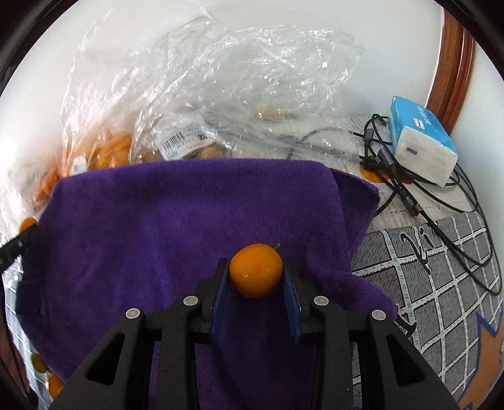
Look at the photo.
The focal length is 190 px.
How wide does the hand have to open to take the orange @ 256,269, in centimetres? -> 3.0 centimetres
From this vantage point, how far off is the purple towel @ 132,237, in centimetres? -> 14.6 centimetres
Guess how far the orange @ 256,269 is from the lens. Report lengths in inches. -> 3.9 inches
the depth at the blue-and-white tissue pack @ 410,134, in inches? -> 6.0 inches
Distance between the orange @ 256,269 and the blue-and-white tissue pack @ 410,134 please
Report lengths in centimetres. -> 21.8 centimetres
